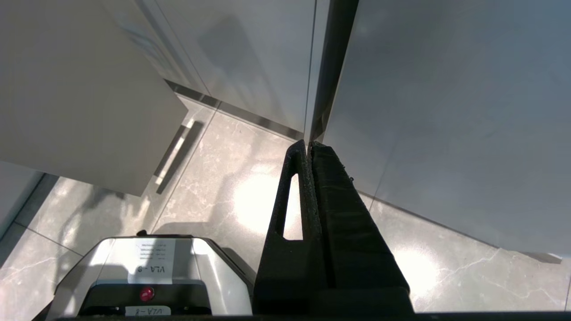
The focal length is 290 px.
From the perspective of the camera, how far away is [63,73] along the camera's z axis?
17.53 inches

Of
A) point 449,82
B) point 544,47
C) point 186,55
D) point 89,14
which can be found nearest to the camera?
point 544,47

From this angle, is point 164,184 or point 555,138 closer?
point 555,138

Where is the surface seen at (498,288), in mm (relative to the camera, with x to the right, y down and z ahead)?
(551, 326, 726)

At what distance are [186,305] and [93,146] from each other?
1.273 feet

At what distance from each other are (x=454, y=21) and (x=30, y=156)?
60.2 cm

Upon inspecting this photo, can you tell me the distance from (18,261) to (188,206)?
1.625 ft

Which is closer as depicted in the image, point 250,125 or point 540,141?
point 540,141

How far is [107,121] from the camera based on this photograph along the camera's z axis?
1.862ft

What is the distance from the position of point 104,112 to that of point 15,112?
0.151m

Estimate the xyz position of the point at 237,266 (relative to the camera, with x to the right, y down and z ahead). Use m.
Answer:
(-0.117, 0.260, 0.711)

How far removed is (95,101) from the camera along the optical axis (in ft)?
1.704

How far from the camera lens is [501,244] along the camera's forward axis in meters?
0.707

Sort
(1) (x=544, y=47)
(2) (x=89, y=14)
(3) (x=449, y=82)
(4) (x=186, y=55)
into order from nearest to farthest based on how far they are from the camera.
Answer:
1. (1) (x=544, y=47)
2. (3) (x=449, y=82)
3. (2) (x=89, y=14)
4. (4) (x=186, y=55)

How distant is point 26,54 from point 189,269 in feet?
1.579

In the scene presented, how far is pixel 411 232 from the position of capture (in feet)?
2.518

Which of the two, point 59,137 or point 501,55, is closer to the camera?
point 501,55

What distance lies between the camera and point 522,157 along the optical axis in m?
0.377

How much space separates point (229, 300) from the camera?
0.610m

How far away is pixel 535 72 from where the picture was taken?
0.262 m

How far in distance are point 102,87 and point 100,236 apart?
47.0 centimetres

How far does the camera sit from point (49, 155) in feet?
1.576

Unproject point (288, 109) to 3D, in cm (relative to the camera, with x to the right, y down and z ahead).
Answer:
(0.8, -13.1, 71.4)
